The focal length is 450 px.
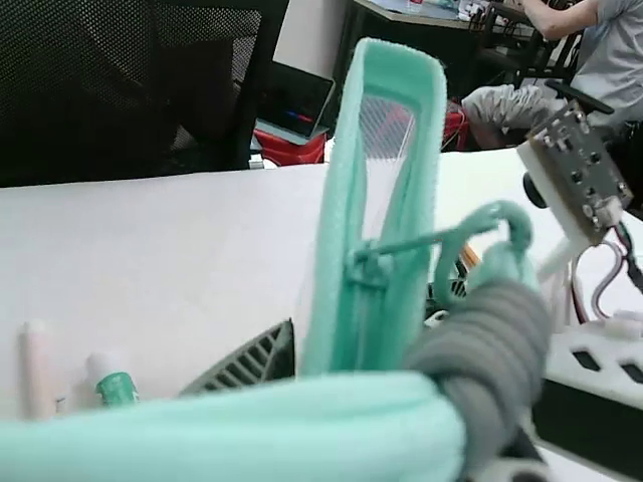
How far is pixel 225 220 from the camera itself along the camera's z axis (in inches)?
16.63

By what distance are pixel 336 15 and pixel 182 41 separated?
1.967 metres

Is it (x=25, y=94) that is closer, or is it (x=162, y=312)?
(x=162, y=312)

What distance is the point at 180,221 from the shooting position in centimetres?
41.5

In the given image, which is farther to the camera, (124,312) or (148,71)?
(148,71)

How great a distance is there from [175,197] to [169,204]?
1.3cm

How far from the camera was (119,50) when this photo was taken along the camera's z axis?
474 mm

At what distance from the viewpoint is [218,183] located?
473 millimetres

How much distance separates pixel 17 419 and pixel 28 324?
7.4 centimetres

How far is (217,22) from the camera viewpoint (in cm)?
51.0

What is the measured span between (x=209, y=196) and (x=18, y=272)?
17.2 centimetres

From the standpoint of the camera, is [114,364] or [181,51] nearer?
[114,364]

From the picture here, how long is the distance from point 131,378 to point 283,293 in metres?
0.121

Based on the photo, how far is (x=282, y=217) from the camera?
0.435 m

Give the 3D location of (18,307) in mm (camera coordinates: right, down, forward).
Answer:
(-214, 50, 320)

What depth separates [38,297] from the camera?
1.080 feet

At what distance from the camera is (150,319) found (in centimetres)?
32.3

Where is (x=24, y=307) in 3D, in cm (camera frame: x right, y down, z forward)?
(-21.0, 5.0, 32.1)

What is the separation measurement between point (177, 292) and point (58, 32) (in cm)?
29.3

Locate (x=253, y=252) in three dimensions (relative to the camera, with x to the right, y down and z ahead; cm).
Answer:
(-5.9, 1.3, 39.0)

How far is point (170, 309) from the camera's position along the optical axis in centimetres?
33.2
